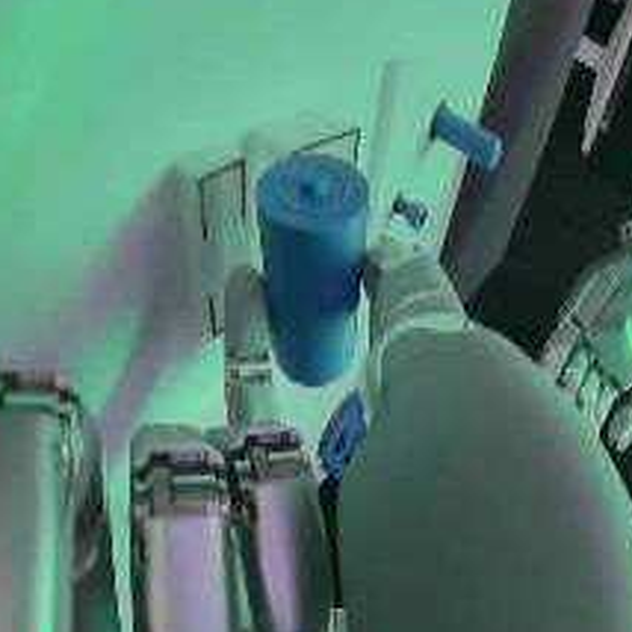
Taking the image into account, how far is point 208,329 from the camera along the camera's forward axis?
14.7 centimetres

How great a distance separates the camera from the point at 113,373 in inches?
5.11

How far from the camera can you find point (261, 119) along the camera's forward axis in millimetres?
136

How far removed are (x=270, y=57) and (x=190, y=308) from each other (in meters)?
0.079

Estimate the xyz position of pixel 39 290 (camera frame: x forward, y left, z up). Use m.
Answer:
(0.097, 0.078, 0.008)

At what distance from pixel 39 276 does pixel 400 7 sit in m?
0.167

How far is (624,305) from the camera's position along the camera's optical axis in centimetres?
25.8

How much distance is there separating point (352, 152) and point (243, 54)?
53 mm

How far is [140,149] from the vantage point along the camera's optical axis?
10.6 cm

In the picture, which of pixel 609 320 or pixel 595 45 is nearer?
pixel 609 320

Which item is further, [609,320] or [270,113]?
[609,320]

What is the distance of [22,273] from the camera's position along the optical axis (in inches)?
3.57

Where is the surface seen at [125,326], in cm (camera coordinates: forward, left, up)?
(12.7, 6.5, -0.2)

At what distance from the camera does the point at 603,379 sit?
27.3cm

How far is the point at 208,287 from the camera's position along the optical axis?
0.137 metres

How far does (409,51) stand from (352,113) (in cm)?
4.6

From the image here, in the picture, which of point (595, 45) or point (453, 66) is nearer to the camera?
point (453, 66)
